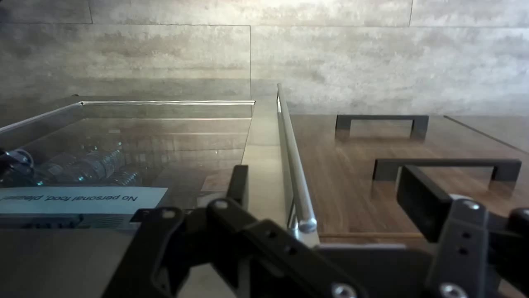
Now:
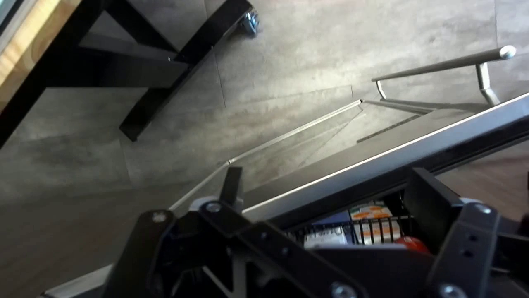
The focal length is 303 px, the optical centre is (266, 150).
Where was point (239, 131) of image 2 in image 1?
[111, 59]
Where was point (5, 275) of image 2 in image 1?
out of view
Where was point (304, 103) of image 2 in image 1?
[193, 37]
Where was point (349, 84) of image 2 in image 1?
[247, 24]
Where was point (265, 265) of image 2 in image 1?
on the gripper
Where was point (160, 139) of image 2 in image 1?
[2, 52]
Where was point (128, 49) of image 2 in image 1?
out of view
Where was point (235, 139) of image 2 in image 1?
[105, 68]
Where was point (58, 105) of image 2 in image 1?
out of view
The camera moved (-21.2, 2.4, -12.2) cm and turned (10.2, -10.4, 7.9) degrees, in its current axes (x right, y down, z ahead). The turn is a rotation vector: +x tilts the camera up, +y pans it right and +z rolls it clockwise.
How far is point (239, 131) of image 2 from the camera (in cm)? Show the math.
In image 1: (111, 59)
Lens distortion: small
Without the rotation = (111, 59) rotated by (-10.2, 10.4, -7.9) degrees = (172, 136)
Parallax in x = 172 - 239 = -67 px
Pixels from centre = 172 - 266 = -94 px
Depth = (focal length × move right - pixels from centre × move ahead) / parallax = (303 × (-21.2) - (-94) × (-12.2)) / (-67) = (-6423.6 - 1146.8) / (-67) = -7570.4 / (-67) = 113.0 cm
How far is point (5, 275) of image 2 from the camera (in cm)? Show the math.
In image 1: out of view, so can't triangulate
Depth ≈ 62.8 cm
